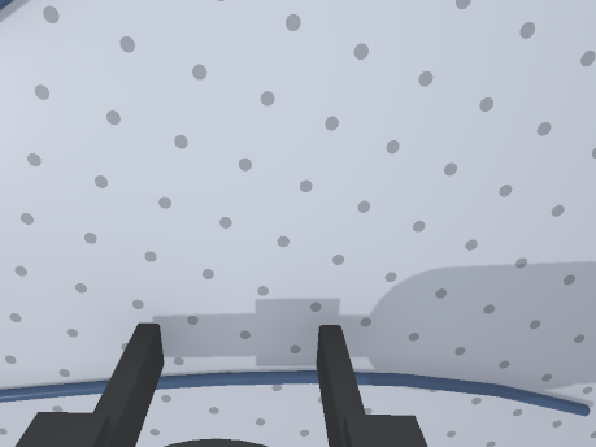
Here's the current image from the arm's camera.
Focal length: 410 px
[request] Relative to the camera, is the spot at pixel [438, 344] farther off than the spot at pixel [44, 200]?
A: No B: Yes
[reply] B: Yes
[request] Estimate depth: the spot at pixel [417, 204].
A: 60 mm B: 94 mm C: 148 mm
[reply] C: 148 mm
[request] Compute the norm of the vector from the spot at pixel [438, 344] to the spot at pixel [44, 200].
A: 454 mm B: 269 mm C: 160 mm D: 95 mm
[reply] C: 160 mm
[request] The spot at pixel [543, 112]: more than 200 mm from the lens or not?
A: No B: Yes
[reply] A: No
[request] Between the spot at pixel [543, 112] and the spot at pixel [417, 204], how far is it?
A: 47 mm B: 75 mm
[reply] A: 47 mm
